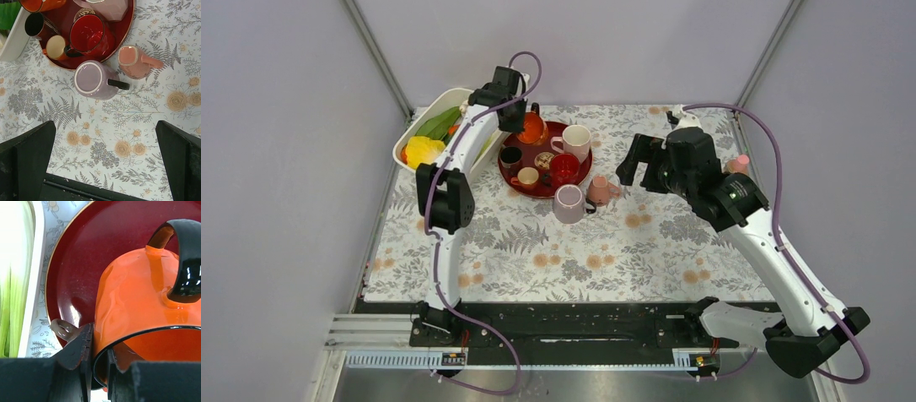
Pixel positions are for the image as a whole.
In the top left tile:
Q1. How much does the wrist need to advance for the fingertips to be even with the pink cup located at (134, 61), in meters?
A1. ~0.213 meters

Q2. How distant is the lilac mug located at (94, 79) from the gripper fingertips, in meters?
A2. ~0.254 meters

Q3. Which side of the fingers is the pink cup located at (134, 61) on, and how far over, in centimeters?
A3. Right 5.7 centimeters

